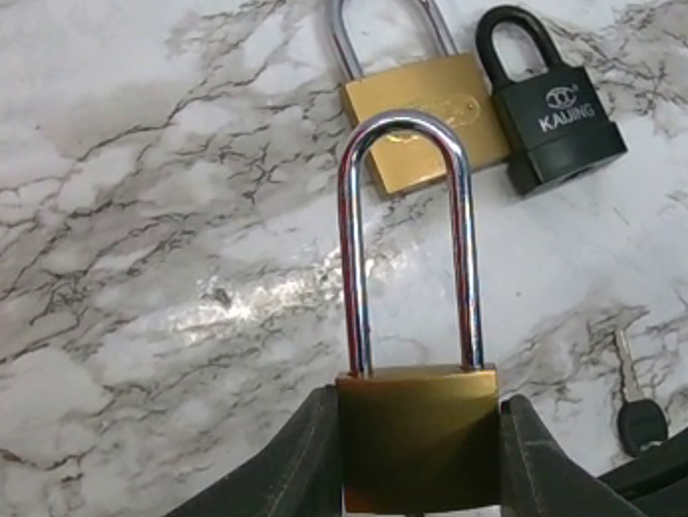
range to the brass padlock at (418,452) (inches) ... 5
the loose key at (633,410) depth estimate (inches) ... 14
the surface at (627,458) depth value (inches) ... 14
camera depth of the black padlock at (551,132) (inches) ... 14
depth reading for the surface at (627,46) (inches) ... 16
far object the surface at (233,410) vs the surface at (595,92) ... surface at (595,92)
